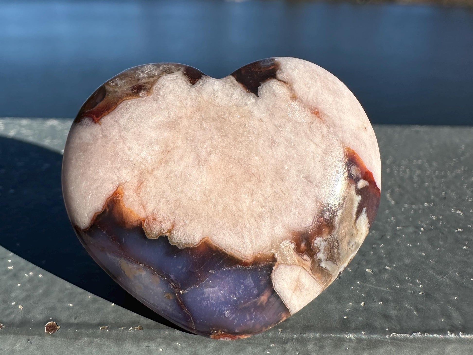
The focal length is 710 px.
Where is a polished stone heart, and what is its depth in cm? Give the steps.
Location: (223, 188)
Opposite edges: (62, 185), (379, 190)
Apparent size = sqrt((379 - 62)^2 + (190 - 185)^2) = 317 px
True size ≈ 6.9 cm
Depth = focal length * true size / apparent size = 710 * 6.9 / 317 = 15.5 cm
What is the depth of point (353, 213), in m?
0.16
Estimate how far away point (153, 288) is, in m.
0.15
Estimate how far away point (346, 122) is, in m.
0.16
